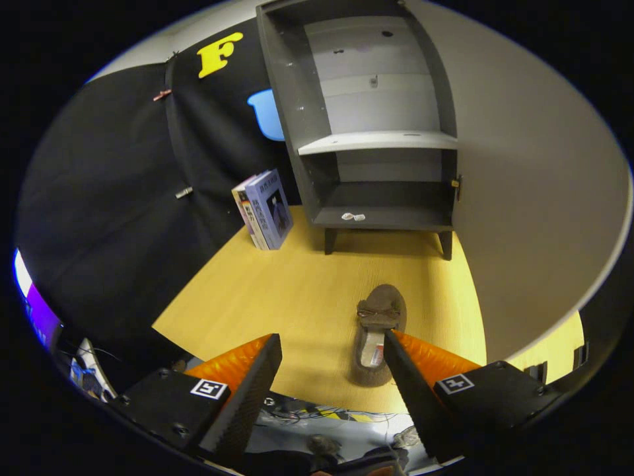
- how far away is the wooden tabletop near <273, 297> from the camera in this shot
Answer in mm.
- 522 mm
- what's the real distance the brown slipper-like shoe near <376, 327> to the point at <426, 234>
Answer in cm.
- 42.2 cm
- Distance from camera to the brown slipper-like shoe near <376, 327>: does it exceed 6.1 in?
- yes
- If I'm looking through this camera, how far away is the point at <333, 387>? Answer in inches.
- 11.4 in
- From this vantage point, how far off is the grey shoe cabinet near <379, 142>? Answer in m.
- 0.396 m
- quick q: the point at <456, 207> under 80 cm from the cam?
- yes
